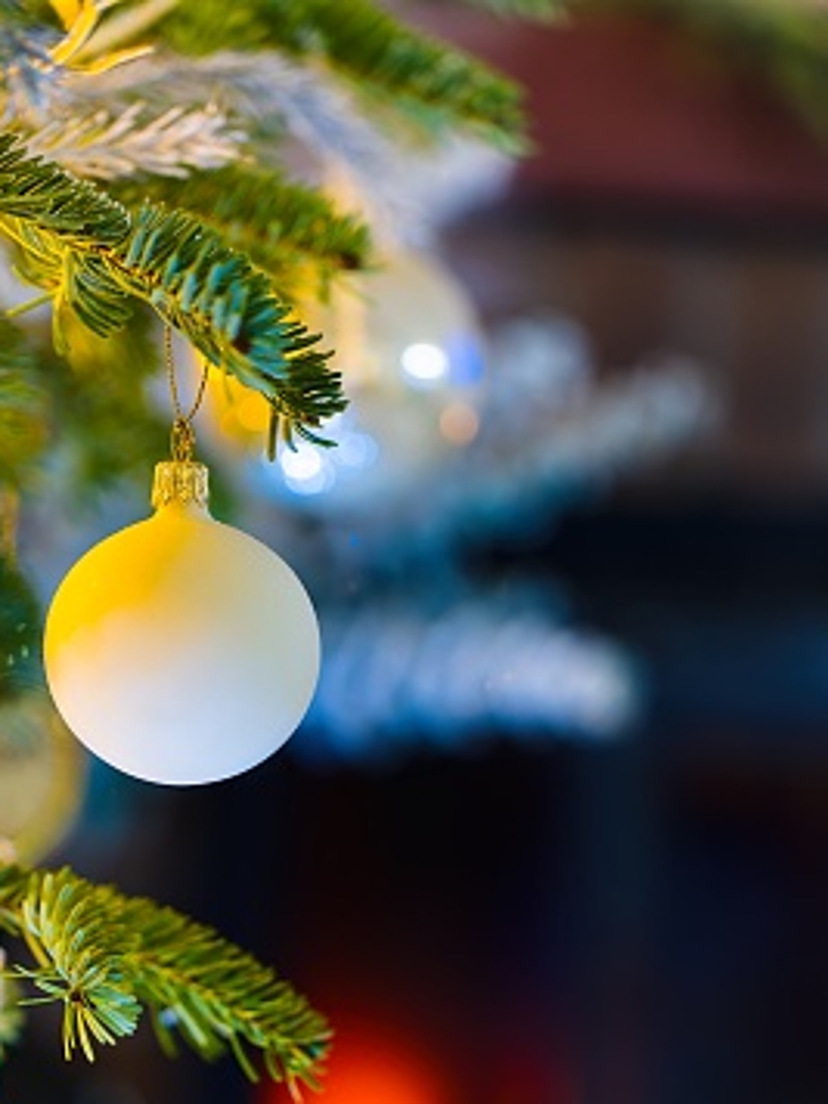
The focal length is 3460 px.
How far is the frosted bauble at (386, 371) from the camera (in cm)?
119.8
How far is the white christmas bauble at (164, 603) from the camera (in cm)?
75.6
